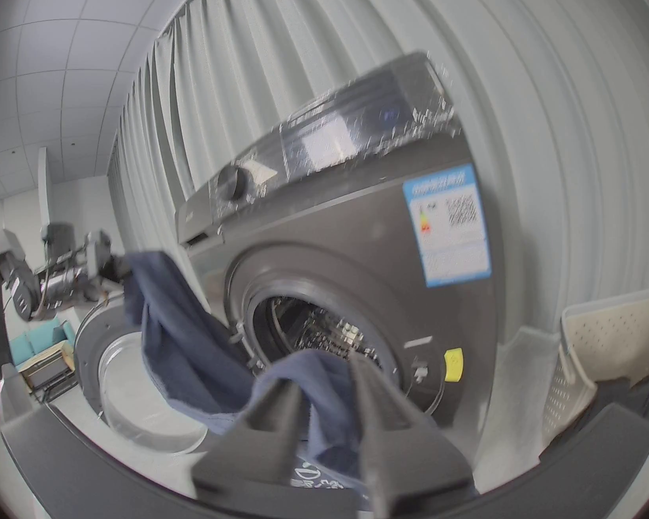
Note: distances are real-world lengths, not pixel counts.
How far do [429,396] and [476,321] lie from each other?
15.7cm

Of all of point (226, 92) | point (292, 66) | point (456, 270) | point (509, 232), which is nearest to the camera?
point (456, 270)

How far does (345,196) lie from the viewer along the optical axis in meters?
0.215

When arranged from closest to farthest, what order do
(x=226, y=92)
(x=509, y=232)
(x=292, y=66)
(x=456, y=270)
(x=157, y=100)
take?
1. (x=456, y=270)
2. (x=509, y=232)
3. (x=292, y=66)
4. (x=226, y=92)
5. (x=157, y=100)

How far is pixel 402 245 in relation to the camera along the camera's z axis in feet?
0.673

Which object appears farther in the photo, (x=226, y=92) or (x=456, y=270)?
(x=226, y=92)

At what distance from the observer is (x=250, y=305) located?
1.281ft

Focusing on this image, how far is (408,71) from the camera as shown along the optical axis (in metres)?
0.139

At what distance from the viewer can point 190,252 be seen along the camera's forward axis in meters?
0.443

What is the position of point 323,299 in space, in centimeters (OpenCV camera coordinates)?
(-0.1, 5.6, 28.8)

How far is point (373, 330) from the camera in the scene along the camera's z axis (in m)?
0.268

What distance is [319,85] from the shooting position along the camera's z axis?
673 millimetres

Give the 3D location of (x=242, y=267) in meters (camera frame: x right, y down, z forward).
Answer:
(-0.152, 0.016, 0.367)

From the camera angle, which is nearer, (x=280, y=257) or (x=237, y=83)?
(x=280, y=257)

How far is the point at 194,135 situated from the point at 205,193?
43.25 inches

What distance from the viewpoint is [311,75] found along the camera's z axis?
66.9 centimetres

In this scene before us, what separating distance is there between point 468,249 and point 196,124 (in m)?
1.478

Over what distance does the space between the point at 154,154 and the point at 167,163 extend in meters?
0.273

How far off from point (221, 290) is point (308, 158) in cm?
35.3

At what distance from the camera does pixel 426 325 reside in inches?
8.85

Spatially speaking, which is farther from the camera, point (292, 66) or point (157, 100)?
point (157, 100)

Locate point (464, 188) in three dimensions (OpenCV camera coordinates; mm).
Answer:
(128, -64, 157)

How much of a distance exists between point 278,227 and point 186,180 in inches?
52.48
